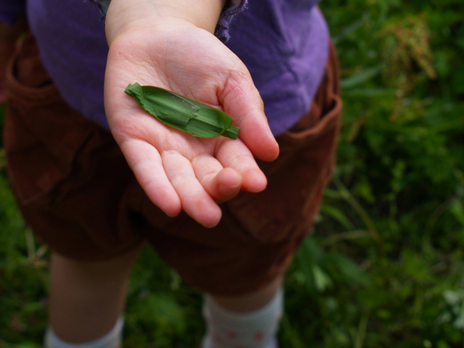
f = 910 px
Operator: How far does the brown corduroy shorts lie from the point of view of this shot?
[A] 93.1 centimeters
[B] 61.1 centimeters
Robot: B
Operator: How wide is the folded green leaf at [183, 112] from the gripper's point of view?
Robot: 1.4 centimeters
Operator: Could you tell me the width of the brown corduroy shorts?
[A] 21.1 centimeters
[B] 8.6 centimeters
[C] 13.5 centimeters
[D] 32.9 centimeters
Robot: A
